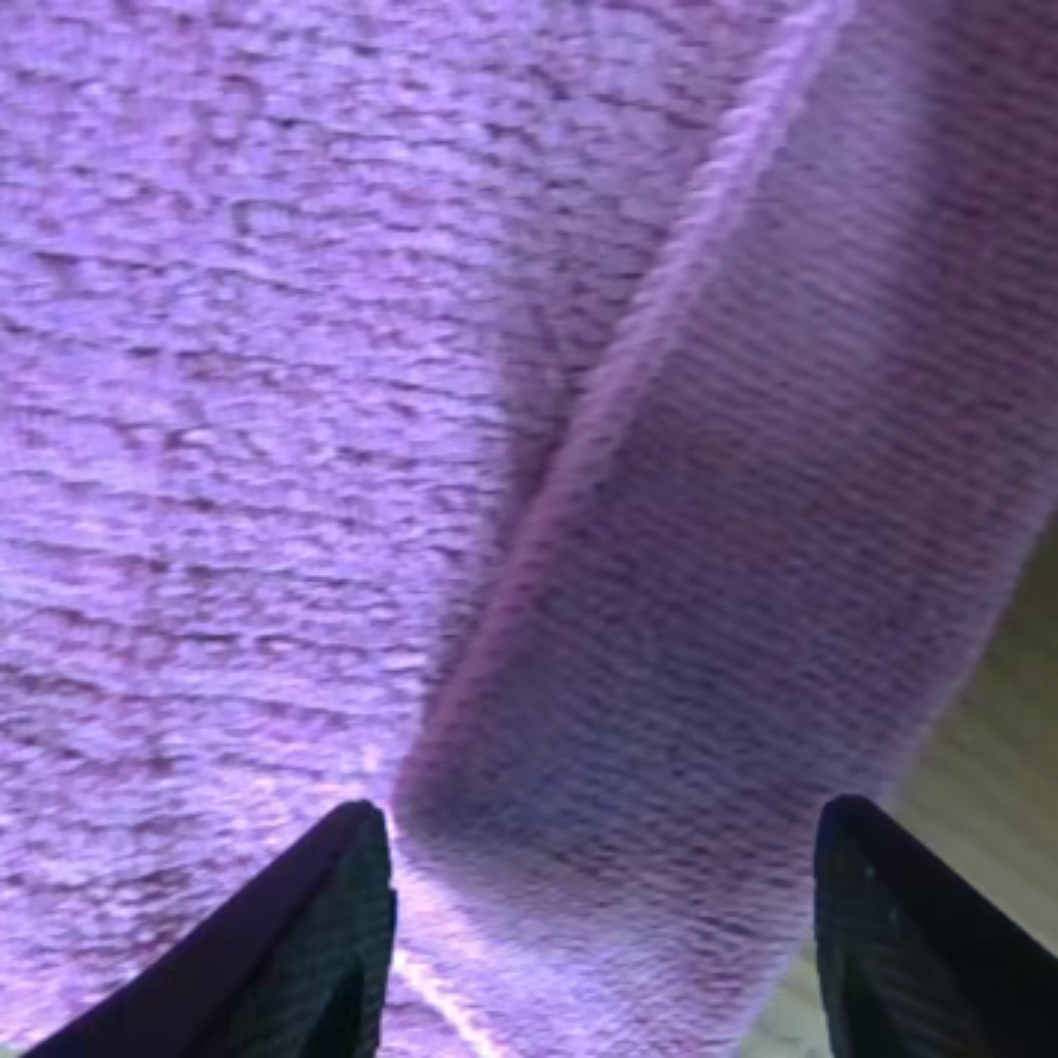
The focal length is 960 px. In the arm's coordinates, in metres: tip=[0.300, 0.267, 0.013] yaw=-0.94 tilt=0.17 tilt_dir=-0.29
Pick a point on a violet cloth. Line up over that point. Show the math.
Violet cloth: pixel (374, 398)
Going straight down, the gripper lands at: (565, 758)
Gap right in the picture ≈ -0.020 m
Gap up in the picture ≈ 0.044 m
Picture right, in the arm's axes = (cos(yaw), sin(yaw)) = (cos(-0.94), sin(-0.94)) = (0.590, -0.808)
Picture up, in the arm's axes = (-sin(yaw), cos(yaw)) = (0.808, 0.590)
Move = gap right × picture right + gap up × picture up = -0.020 × (0.590, -0.808) + 0.044 × (0.808, 0.590) = (0.024, 0.042) m
Target = tip + move = (0.300, 0.267) + (0.024, 0.042) = (0.324, 0.309) m
Distance to move = √(0.024² + 0.042²) = 0.048 m
Already lined up (within 0.02 m)? 0.048 ≥ 0.02, so no
